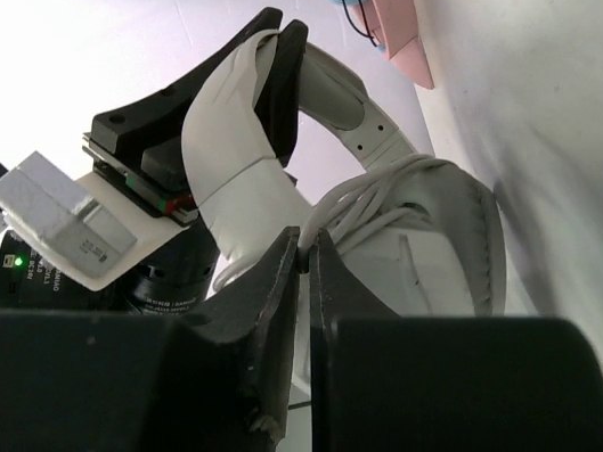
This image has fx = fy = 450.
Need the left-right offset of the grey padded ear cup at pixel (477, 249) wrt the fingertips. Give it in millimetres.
right: 70
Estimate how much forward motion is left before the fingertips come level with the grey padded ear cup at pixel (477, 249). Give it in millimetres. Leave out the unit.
17
